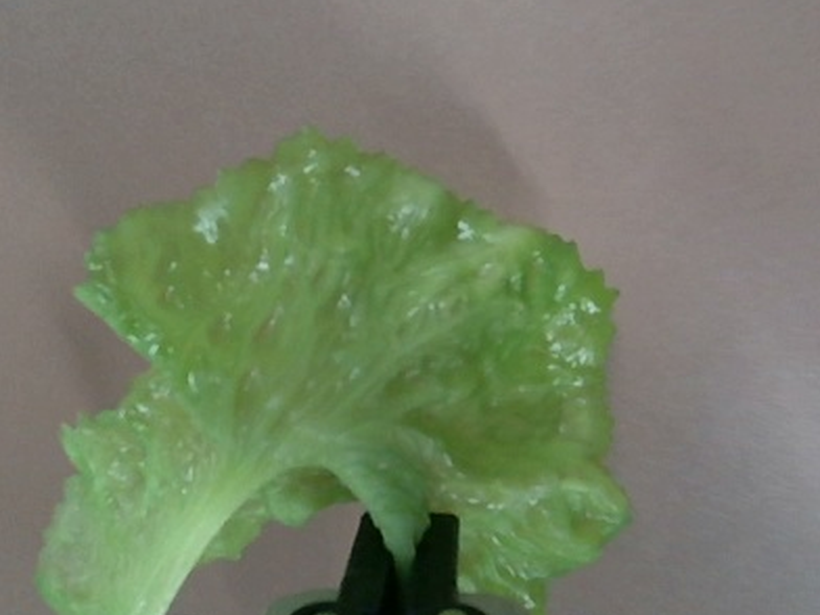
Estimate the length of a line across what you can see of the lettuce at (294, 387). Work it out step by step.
Physical span: about 9.4 cm
Edge pixels: (122, 401), (608, 362)
Span in pixels = sqrt((608 - 122)^2 + (401 - 362)^2) = 488 px
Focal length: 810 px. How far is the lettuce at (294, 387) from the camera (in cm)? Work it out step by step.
Depth = focal length * physical span / span in pixels = 810 * 9.4 / 488 = 15.6 cm
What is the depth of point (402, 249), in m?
0.151
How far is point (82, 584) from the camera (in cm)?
15.4
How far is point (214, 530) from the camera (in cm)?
14.8
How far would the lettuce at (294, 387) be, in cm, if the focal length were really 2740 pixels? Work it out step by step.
Depth = focal length * physical span / span in pixels = 2740 * 9.4 / 488 = 52.8 cm
